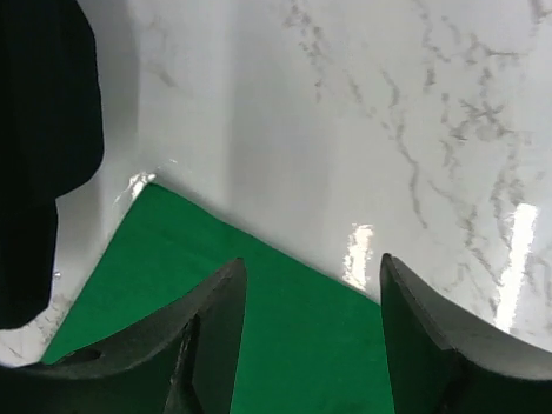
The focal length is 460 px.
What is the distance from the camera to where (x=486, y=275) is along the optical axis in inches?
8.10

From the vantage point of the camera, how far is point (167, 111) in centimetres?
18.3

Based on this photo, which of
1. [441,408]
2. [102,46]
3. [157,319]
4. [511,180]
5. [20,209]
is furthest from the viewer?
[511,180]

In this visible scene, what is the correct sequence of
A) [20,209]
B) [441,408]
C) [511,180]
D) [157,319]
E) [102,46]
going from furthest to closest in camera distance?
[511,180], [102,46], [20,209], [157,319], [441,408]

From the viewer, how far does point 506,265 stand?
0.674 ft

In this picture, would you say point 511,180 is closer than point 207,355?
No

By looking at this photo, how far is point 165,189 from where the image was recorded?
189 mm

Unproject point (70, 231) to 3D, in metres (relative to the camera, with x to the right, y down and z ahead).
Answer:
(-0.082, 0.010, 0.190)

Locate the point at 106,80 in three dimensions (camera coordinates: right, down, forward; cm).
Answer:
(-6.3, -4.8, 17.9)

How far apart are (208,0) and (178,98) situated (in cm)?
3.8

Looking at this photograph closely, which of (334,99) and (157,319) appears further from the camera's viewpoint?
(334,99)

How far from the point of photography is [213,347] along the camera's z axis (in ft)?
0.341

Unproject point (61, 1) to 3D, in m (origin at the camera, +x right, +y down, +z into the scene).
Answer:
(-0.064, -0.062, 0.144)

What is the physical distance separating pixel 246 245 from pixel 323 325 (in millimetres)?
50

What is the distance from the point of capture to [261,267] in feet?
0.645

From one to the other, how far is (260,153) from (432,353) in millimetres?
122

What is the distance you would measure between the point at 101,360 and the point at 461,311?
7.1cm

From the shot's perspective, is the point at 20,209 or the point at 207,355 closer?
the point at 207,355

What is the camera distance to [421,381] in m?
0.091

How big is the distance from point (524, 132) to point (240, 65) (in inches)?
4.90

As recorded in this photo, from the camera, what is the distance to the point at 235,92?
0.183 meters

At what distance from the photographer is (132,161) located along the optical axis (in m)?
0.186

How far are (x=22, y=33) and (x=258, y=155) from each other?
0.290ft
